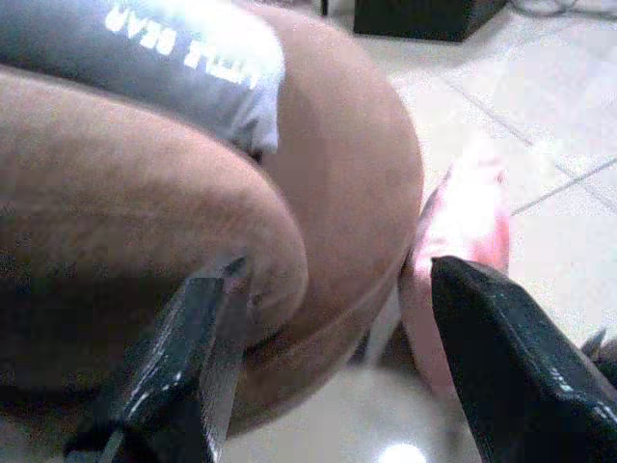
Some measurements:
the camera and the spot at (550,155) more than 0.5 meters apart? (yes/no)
Yes
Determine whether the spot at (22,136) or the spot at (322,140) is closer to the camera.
spot at (22,136)
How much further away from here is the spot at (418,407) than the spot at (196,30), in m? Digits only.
0.285
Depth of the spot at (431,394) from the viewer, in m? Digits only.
0.694
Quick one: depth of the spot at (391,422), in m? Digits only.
0.667
